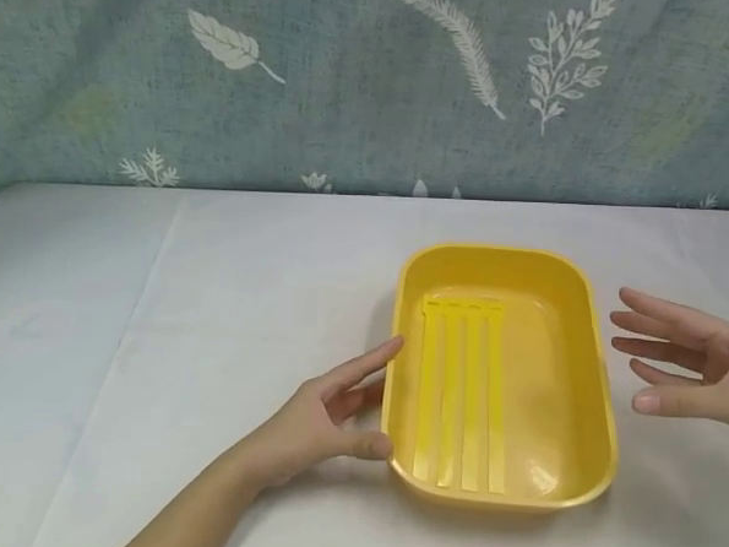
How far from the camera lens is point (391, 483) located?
0.455 m

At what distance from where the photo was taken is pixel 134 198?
681 millimetres

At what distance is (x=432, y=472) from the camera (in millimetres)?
458

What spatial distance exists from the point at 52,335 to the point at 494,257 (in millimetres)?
408

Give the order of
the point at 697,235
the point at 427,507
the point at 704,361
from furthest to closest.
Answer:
the point at 697,235, the point at 427,507, the point at 704,361

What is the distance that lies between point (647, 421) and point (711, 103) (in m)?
0.339

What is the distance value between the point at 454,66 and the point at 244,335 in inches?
13.73

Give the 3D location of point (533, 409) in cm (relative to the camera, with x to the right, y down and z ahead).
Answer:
(14.0, 12.4, 48.5)

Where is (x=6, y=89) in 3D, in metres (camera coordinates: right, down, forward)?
(-0.327, -0.187, 0.550)

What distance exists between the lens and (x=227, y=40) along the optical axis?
564 millimetres

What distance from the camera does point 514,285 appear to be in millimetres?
538

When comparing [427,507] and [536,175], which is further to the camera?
[536,175]

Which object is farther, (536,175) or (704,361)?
(536,175)

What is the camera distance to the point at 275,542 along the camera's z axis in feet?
1.418

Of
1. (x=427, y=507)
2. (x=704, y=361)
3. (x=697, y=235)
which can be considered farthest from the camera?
(x=697, y=235)

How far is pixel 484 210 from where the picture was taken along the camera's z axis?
0.672m

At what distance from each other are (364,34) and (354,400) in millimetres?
351

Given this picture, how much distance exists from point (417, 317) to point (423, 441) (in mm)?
129

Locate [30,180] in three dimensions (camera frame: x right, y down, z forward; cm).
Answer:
(-38.8, -12.1, 70.3)

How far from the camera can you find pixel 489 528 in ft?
1.415

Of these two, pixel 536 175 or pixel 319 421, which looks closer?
pixel 319 421

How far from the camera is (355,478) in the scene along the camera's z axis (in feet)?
1.502

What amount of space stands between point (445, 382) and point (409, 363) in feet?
0.120
